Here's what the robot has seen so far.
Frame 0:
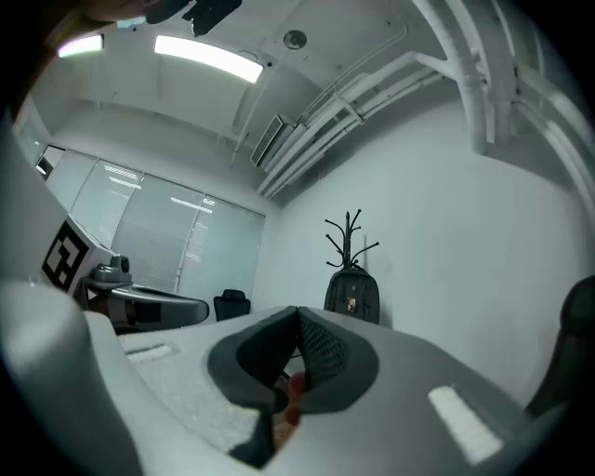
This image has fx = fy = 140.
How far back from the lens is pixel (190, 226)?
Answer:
roughly 1.75 metres
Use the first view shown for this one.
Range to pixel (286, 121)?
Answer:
roughly 1.44 metres
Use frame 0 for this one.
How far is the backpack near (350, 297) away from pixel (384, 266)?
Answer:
roughly 0.40 metres
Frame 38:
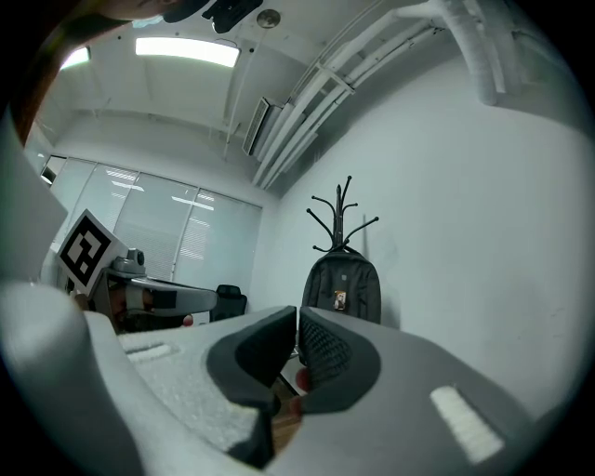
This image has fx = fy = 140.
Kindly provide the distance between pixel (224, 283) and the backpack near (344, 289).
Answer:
roughly 1.81 metres
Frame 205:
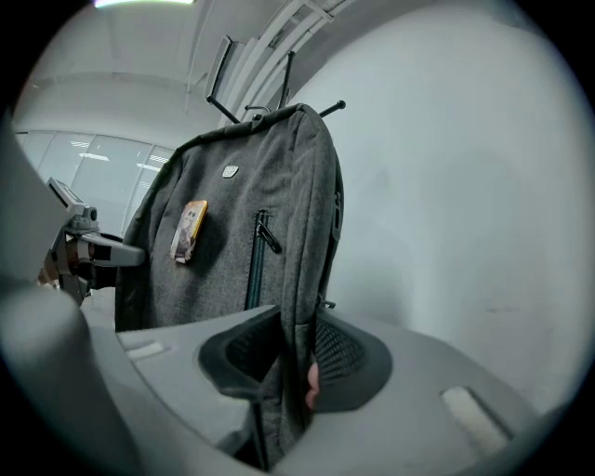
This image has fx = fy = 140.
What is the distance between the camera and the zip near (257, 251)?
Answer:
roughly 0.13 metres
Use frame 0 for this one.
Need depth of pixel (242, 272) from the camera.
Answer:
roughly 2.05 metres
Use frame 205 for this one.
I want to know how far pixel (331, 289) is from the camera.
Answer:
roughly 0.38 metres
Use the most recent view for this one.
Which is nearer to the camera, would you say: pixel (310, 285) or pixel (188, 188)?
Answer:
pixel (310, 285)
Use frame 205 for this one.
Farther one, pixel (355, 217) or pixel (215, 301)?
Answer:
pixel (355, 217)
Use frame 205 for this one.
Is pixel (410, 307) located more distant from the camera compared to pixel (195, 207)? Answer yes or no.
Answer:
yes
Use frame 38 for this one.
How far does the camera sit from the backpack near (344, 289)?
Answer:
roughly 0.54 metres
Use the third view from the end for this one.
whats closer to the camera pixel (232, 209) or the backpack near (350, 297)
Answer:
the backpack near (350, 297)
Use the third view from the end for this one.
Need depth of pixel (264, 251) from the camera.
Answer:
roughly 2.34 metres
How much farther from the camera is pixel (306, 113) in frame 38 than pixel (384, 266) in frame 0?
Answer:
0.36 metres
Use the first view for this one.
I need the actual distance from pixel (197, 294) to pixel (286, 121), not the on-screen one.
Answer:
roughly 2.53 metres
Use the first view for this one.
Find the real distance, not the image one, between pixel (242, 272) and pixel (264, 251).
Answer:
roughly 0.51 metres
